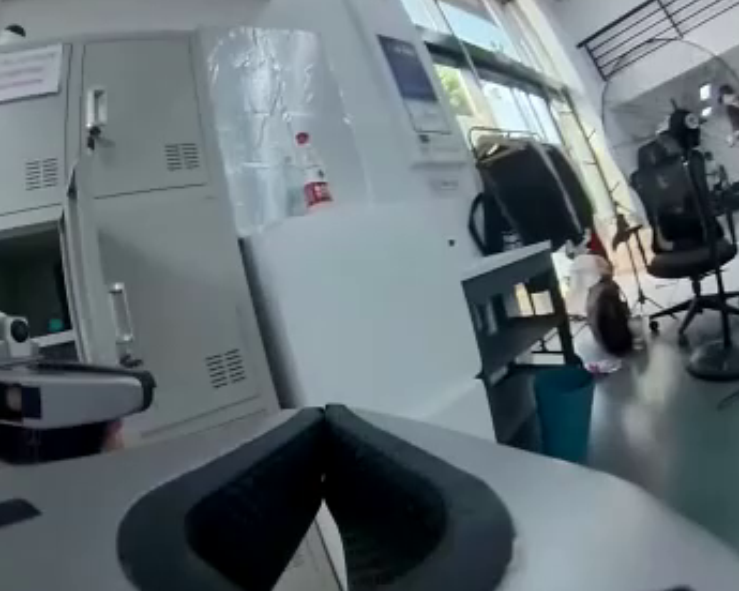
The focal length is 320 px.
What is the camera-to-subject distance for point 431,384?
0.782 meters

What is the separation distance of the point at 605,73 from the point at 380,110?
5.029m

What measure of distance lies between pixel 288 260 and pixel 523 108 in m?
3.367

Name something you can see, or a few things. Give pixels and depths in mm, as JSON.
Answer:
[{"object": "open door", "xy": [153, 313], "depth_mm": 515}]

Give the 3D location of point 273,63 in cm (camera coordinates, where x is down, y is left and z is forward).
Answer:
(-67.5, 26.8, 76.6)

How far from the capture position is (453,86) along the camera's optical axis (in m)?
2.191

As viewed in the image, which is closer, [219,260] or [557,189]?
[219,260]

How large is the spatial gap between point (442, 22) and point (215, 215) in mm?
3050

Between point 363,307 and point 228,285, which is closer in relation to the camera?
point 228,285

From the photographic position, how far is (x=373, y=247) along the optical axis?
725mm

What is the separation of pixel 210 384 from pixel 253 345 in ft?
0.364

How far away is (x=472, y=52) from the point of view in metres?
2.448

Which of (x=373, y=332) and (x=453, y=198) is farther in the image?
(x=453, y=198)

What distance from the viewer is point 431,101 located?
163.3cm

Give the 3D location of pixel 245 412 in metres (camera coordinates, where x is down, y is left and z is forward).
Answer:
(0.233, 0.235, 0.595)

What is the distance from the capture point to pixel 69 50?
407 mm

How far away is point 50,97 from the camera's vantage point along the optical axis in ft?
1.301

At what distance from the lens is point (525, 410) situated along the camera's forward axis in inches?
47.70
